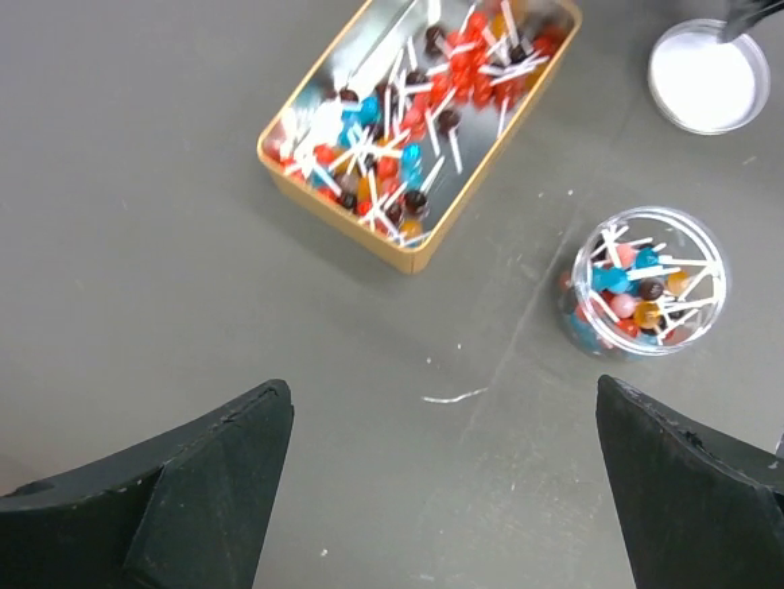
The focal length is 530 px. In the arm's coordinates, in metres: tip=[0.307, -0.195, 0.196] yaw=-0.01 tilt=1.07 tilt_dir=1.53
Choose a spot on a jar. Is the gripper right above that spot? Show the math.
Jar: at (644, 289)
Going straight down, the gripper lands at: (432, 412)
Offset right in the picture ≈ 0.120 m
Offset up in the picture ≈ 0.067 m
Picture right, in the arm's axes = (cos(yaw), sin(yaw)) = (cos(-0.01), sin(-0.01)) = (1.000, -0.010)
Picture up, in the arm's axes = (-sin(yaw), cos(yaw)) = (0.010, 1.000)
Move = offset right × picture right + offset up × picture up = 0.120 × (1.000, -0.010) + 0.067 × (0.010, 1.000) = (0.121, 0.066) m
Goal = tip + move = (0.307, -0.195) + (0.121, 0.066) = (0.428, -0.129) m
Length of the move = √(0.121² + 0.066²) = 0.138 m
Lined up (within 0.02 m)? 0.138 ≥ 0.02, so no
